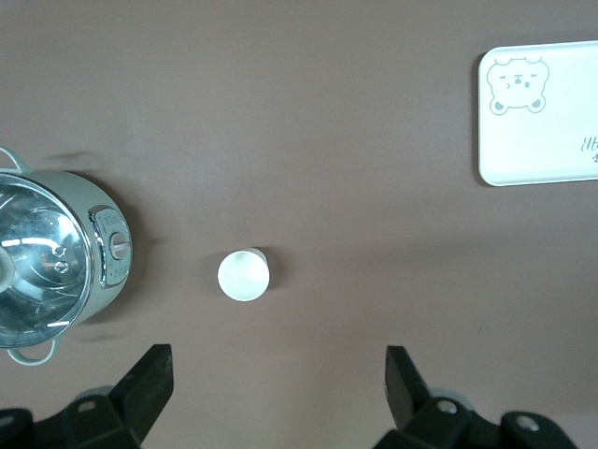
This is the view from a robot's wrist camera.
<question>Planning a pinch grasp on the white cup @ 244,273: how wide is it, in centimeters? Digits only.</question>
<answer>8</answer>
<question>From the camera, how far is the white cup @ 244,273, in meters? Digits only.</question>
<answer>0.55</answer>
